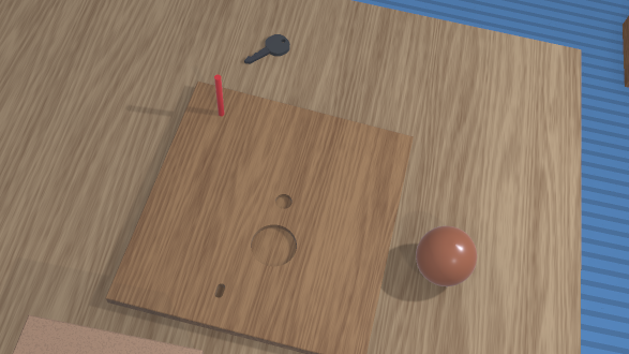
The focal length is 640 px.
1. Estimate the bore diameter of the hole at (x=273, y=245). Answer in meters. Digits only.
0.032
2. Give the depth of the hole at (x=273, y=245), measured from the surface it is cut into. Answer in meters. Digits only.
0.005
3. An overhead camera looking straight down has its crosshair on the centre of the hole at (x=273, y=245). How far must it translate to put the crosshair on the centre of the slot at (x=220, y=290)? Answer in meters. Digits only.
0.050
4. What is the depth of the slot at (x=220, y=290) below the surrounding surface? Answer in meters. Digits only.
0.006
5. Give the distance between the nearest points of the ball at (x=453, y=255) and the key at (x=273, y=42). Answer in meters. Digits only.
0.203
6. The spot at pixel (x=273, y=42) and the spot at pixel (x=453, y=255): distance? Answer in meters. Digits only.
0.246
